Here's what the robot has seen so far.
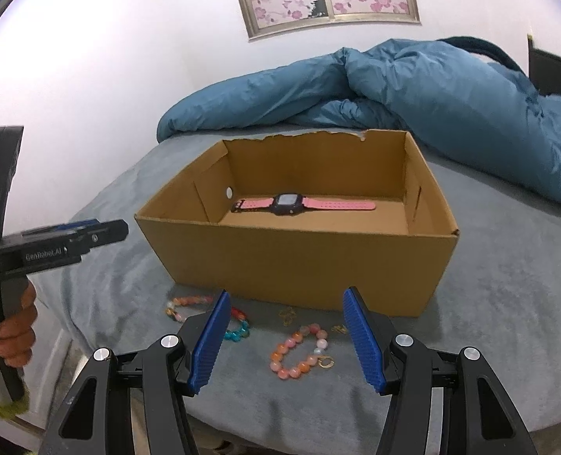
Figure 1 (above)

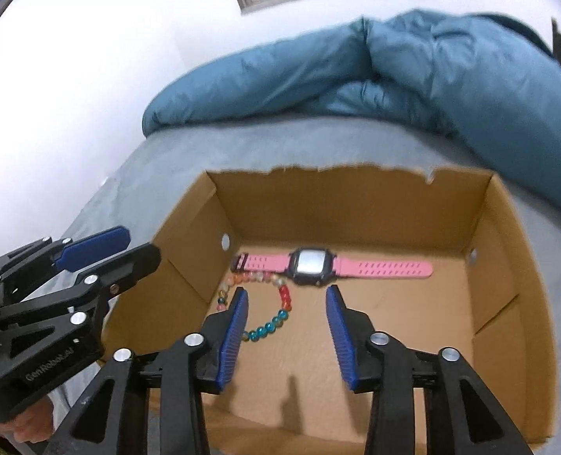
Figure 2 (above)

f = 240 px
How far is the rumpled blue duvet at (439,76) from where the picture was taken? 254 millimeters
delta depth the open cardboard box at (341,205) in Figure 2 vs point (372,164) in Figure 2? 41 millimeters
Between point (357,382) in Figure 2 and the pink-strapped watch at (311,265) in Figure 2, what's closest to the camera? point (357,382) in Figure 2
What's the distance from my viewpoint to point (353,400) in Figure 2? 158 millimeters
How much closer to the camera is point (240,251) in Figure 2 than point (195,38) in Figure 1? 1258 millimeters
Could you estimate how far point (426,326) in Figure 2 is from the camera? 184 millimeters
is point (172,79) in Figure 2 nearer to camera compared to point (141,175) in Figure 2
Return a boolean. false
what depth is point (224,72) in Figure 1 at 1777 millimeters
